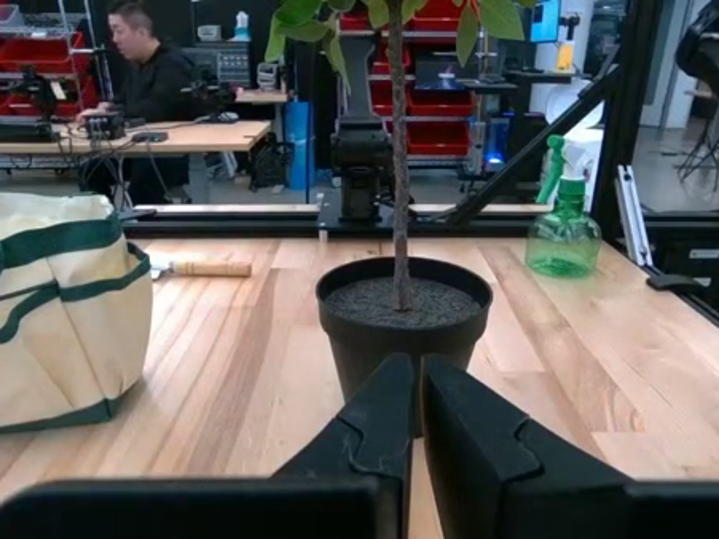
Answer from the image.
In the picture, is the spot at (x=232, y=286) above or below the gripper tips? Above
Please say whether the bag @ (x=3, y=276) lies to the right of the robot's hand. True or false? False
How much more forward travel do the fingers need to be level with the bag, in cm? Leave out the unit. 20.2
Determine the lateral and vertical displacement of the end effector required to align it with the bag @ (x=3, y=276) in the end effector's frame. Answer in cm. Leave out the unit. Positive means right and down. [-23.7, 4.3]
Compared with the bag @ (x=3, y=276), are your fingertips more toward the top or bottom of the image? Bottom
